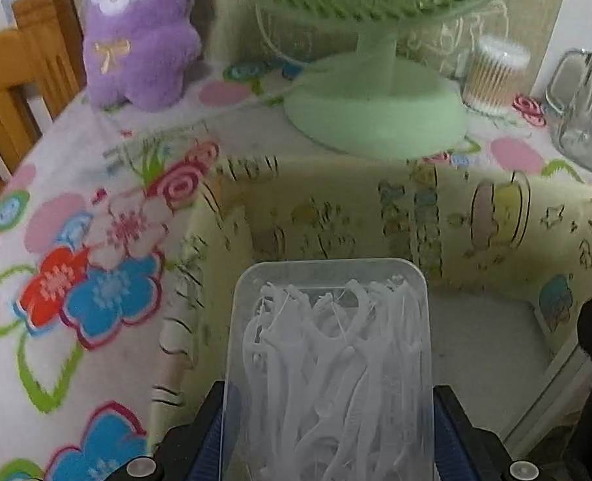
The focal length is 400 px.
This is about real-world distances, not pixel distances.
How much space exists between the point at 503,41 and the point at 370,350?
374mm

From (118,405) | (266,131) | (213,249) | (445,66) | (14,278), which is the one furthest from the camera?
(445,66)

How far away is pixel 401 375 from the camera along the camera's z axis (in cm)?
10.5

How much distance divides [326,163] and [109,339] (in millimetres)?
164

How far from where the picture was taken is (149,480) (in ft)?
0.215

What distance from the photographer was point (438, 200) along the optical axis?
169mm

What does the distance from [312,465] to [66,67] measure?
509 mm

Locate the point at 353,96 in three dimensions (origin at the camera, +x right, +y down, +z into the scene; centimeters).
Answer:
(4.9, -12.8, 33.5)

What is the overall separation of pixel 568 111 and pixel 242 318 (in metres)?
0.371

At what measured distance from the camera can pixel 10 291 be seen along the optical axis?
0.795ft

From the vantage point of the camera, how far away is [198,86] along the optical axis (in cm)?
40.1

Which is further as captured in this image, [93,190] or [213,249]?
[93,190]

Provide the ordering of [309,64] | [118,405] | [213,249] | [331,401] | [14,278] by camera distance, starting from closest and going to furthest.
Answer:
[331,401], [213,249], [118,405], [14,278], [309,64]

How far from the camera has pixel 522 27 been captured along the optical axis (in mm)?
350

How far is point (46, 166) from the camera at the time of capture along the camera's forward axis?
13.04 inches

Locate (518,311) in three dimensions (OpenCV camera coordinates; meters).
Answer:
(0.131, 0.040, 0.208)

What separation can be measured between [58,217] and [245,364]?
258mm

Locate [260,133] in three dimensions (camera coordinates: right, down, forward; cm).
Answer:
(-3.1, -9.4, 33.9)

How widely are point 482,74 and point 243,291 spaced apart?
34.7cm

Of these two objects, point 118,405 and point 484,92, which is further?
point 484,92

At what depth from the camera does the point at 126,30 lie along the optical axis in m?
0.313

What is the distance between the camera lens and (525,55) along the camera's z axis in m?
0.319

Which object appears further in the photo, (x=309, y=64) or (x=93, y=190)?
(x=309, y=64)
